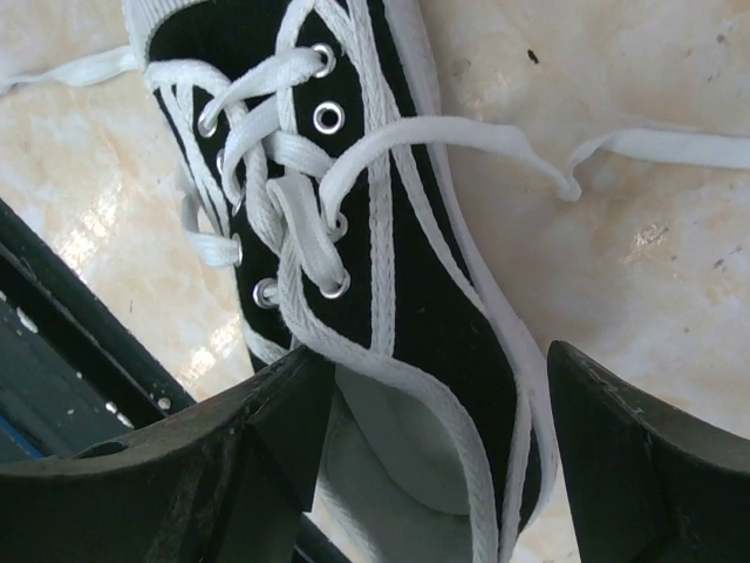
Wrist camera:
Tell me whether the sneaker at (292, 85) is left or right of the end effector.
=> left
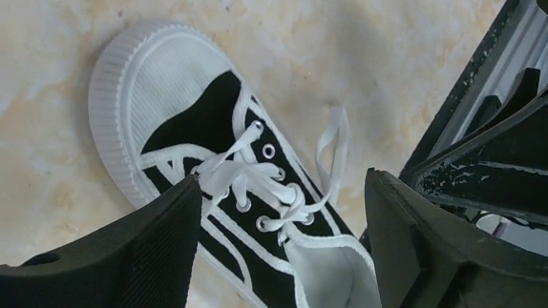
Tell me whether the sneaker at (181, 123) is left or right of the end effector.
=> left
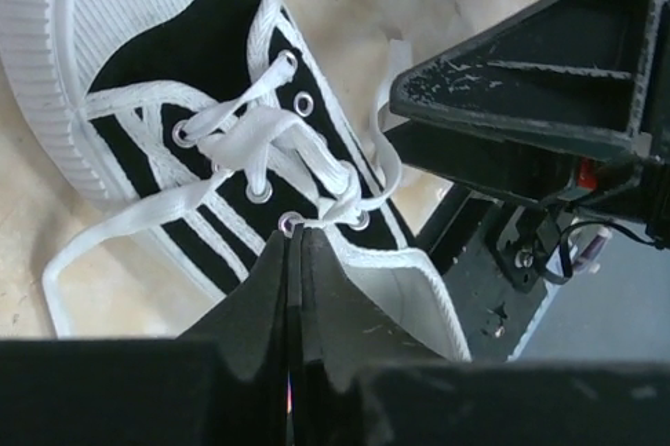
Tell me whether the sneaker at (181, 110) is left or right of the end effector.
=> left
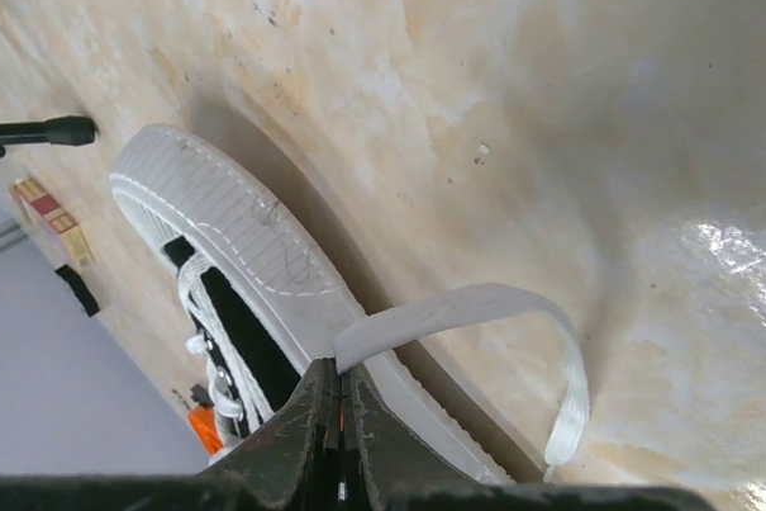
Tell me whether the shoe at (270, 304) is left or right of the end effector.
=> left
